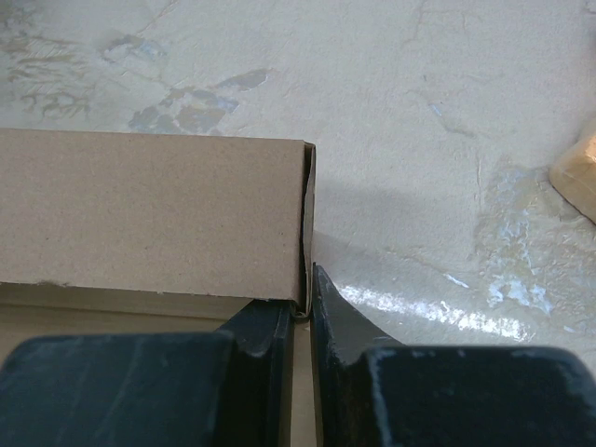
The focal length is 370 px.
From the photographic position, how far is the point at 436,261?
18.4cm

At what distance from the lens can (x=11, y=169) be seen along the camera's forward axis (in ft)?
0.350

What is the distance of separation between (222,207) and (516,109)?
0.187 metres

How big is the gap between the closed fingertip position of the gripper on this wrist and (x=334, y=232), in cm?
5.1

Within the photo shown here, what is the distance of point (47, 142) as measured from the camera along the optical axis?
0.110m

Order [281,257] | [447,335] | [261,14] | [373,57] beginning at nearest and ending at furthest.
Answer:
[281,257], [447,335], [373,57], [261,14]

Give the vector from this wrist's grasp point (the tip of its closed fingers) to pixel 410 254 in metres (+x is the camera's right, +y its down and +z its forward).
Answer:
(0.055, -0.005, 0.037)

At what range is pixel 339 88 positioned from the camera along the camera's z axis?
0.222 meters

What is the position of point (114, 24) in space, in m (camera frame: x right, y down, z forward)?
(-0.137, -0.146, 0.258)

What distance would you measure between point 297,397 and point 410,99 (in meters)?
0.174

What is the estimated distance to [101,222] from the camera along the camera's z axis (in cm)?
10.0

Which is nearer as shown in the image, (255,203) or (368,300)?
(255,203)

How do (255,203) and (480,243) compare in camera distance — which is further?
(480,243)

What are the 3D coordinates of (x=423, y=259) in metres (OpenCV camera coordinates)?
(0.060, 0.015, 0.185)

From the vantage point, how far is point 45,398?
3.0 centimetres

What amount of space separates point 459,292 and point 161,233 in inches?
5.61

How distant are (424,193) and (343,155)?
49 mm

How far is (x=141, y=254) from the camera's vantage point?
0.319 feet

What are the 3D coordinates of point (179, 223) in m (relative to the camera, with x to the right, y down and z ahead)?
(-0.035, -0.002, 0.100)

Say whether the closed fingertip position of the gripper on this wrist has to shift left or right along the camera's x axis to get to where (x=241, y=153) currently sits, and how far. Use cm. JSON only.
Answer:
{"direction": "left", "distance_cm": 1.7}

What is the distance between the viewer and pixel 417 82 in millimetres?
218

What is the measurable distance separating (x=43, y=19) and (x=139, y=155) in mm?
253

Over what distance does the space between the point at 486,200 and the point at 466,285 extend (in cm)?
4.7

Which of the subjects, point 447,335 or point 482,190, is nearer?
point 447,335

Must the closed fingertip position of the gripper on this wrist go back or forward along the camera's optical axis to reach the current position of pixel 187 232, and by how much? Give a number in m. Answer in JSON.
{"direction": "back", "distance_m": 0.050}

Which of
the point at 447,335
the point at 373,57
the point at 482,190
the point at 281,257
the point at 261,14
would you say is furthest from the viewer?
the point at 261,14

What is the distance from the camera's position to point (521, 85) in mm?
210
